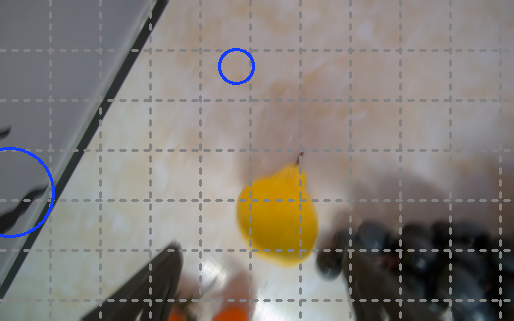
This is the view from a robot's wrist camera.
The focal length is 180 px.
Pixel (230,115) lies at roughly 5.9 in from the camera.
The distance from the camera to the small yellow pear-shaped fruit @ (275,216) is 3.8 in.
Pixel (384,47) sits 5.4 in from the camera.
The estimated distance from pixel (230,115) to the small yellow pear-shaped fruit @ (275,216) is 3.5 in.
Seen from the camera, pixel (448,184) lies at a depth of 5.1 in.
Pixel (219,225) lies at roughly 5.9 in from the camera.
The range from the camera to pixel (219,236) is 5.9 in.
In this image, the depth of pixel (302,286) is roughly 5.6 in.
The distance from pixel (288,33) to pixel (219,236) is 6.6 in.
